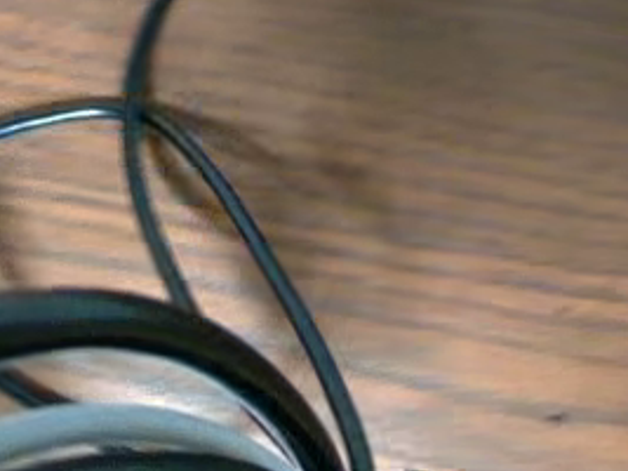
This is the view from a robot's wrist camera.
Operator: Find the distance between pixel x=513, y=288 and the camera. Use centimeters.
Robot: 19 centimeters
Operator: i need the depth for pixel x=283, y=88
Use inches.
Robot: 8 inches
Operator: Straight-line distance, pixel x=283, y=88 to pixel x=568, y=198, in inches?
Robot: 3 inches
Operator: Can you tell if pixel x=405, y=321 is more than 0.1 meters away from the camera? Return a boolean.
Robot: true
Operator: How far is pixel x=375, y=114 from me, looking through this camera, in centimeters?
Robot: 19 centimeters
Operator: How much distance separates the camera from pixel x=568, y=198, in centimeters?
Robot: 19 centimeters
